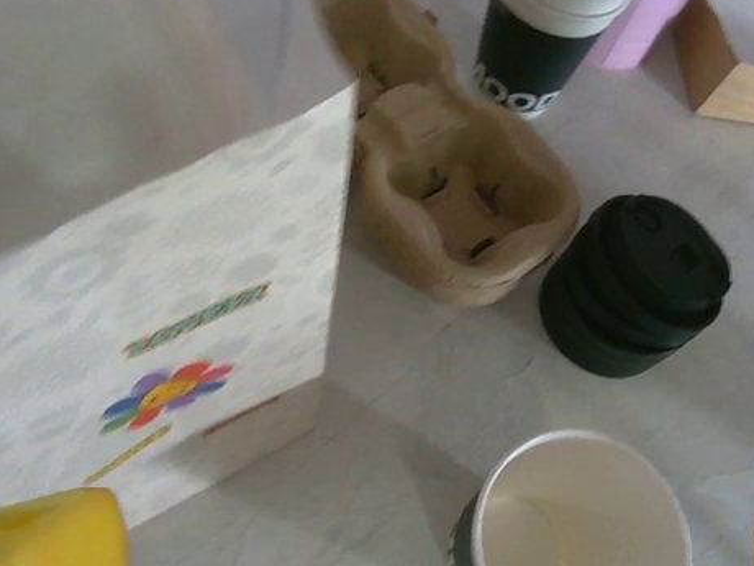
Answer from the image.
1. Which vertical line of a 3x3 composition grid lies closer to the white flower-printed bag @ 151,343: left or right?
left
2. Turning the photo 90 degrees so its right edge becomes the bottom, would the cup @ 584,550 be below or above the gripper?
below
3. If grasping right here misses the cup @ 584,550, should the retry be further to the left or right in the camera view?
right
